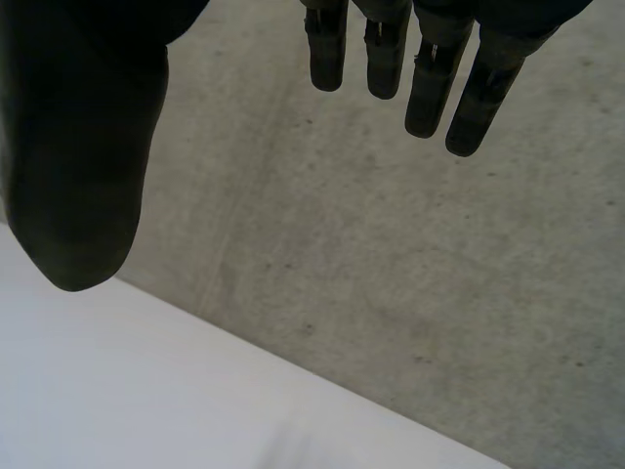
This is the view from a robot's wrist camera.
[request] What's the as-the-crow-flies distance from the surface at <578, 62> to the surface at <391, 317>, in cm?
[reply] About 50.5 cm apart.
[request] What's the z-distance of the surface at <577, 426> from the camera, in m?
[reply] 0.621 m.
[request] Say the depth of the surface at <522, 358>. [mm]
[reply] About 634 mm.
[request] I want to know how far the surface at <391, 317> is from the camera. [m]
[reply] I'd estimate 0.677 m.
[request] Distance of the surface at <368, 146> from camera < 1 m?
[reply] Yes.
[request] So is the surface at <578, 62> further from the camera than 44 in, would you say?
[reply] No.
